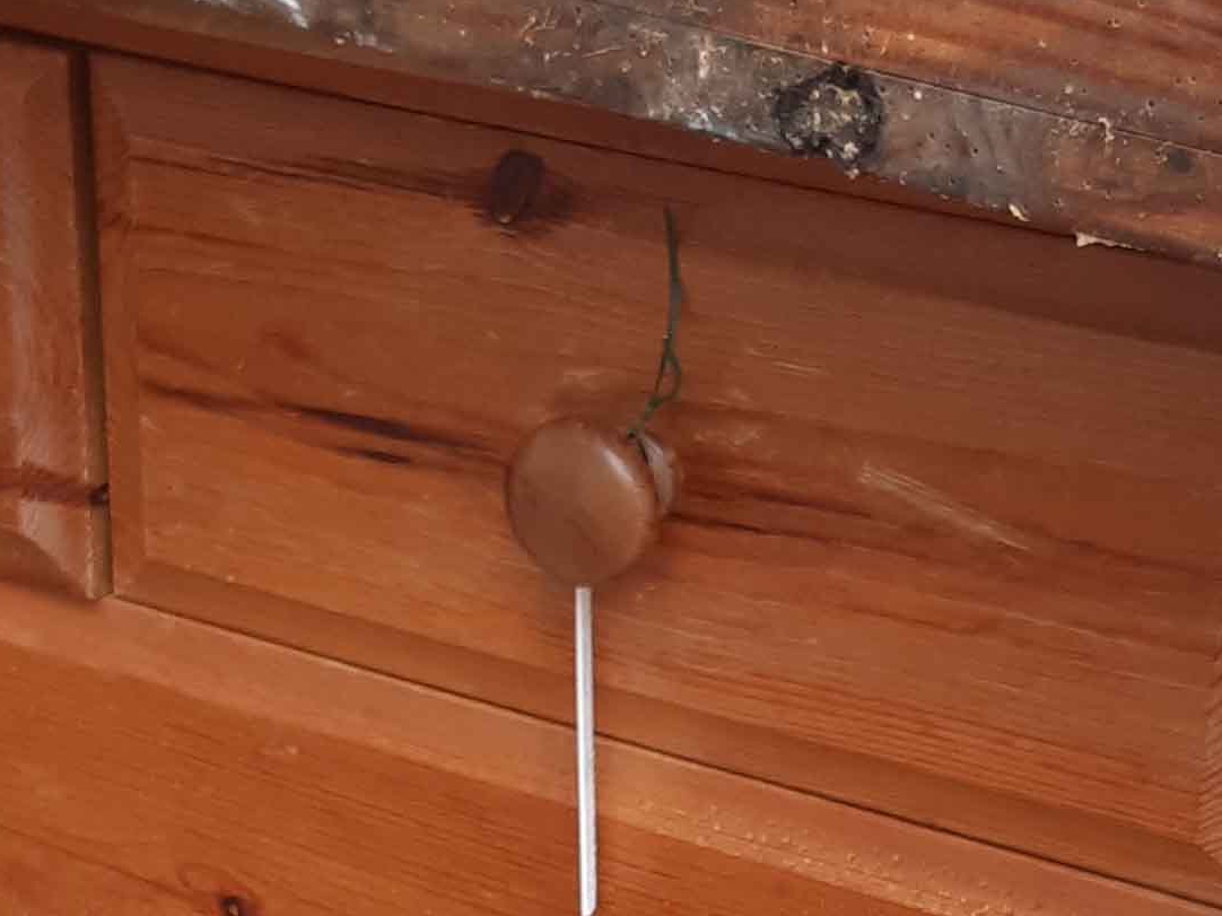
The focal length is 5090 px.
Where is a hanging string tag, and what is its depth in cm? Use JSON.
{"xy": [600, 535], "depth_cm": 140.1}
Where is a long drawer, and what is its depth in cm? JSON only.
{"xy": [316, 887], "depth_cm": 153.7}
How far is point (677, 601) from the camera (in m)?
1.419
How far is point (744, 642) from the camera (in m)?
1.412
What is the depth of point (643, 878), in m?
1.460
